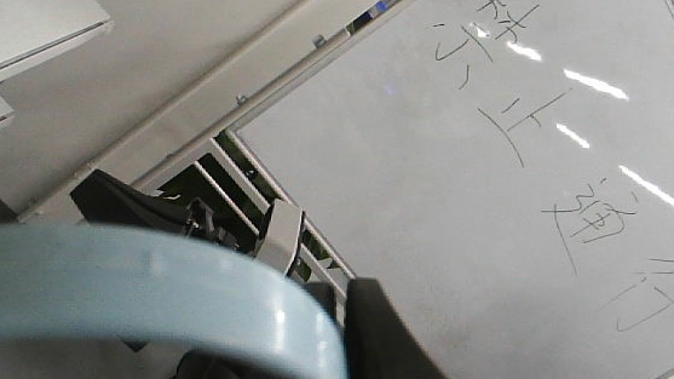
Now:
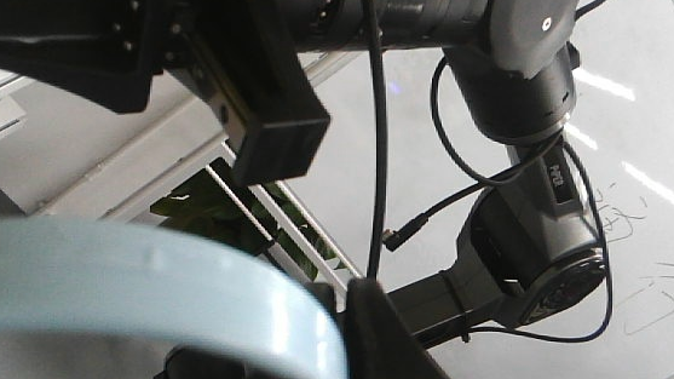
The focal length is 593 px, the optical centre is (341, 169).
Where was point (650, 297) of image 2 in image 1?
[642, 293]
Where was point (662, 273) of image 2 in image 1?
[654, 269]
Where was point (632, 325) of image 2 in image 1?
[624, 321]
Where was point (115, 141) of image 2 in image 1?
[104, 139]
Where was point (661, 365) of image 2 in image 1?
[654, 362]
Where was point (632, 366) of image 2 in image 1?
[625, 363]
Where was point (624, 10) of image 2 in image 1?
[614, 5]
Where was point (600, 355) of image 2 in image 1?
[593, 353]
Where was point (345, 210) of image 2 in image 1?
[335, 207]
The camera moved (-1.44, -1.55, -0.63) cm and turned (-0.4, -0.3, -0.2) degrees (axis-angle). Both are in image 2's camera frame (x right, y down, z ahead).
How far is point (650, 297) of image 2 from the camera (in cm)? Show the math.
Match in image 1: (642, 293)
Lens distortion: small
With the camera's turn undone = (642, 293) rotated by (0.4, 0.3, 0.2) degrees = (645, 290)
Disparity in y = 290 - 297 = -7 px, too small to triangulate
Depth by eye ~ 137.7 cm
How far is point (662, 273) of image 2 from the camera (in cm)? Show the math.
Match in image 1: (654, 269)
Lens distortion: small
With the camera's turn undone = (654, 269) rotated by (0.4, 0.3, 0.2) degrees = (657, 266)
Disparity in y = 266 - 273 = -7 px, too small to triangulate
Depth by eye ~ 135.8 cm
